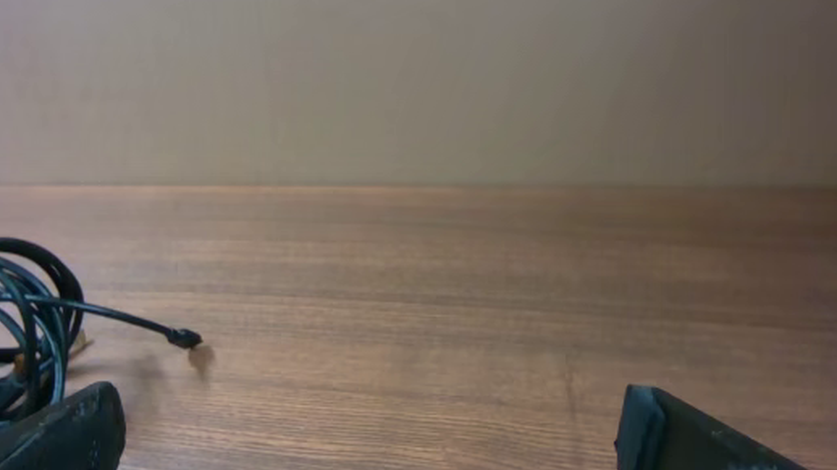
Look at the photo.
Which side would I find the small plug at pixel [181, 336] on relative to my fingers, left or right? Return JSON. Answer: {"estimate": "left"}
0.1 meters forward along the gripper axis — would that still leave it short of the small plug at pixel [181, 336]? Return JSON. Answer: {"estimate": true}
